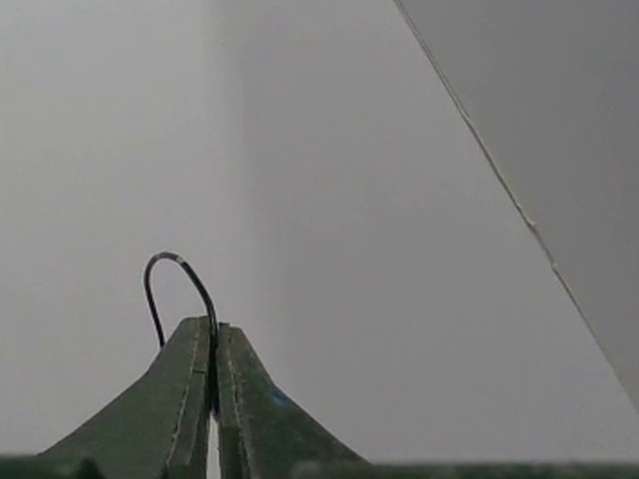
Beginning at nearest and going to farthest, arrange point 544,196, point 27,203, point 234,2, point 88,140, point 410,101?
point 27,203 → point 88,140 → point 234,2 → point 410,101 → point 544,196

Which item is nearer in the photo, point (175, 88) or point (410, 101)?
point (175, 88)

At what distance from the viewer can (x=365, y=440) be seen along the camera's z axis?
0.303m

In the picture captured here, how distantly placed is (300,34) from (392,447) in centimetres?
20.3

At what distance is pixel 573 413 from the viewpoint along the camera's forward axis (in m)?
0.418

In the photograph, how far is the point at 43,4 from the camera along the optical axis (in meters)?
0.267

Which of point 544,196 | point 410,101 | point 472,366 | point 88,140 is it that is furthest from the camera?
point 544,196

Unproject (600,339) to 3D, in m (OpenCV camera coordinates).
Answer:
(0.172, 0.062, 0.459)

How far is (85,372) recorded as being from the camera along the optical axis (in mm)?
229

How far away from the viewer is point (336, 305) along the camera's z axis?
31.9 centimetres

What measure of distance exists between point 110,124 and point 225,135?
55mm

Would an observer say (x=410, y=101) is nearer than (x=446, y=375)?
No

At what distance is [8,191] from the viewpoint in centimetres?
23.3

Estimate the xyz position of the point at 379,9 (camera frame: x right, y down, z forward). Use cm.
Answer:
(3.3, -12.9, 40.7)

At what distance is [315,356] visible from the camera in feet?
0.987

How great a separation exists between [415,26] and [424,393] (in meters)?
0.221

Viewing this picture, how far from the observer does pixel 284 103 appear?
1.103ft

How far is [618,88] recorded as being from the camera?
39.7cm

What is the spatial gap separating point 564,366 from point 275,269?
0.210 meters

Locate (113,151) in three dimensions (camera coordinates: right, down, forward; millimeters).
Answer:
(-80, -34, 267)

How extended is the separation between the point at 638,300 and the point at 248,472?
41.5 centimetres

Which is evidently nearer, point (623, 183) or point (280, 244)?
point (280, 244)

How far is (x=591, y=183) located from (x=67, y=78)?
299 millimetres
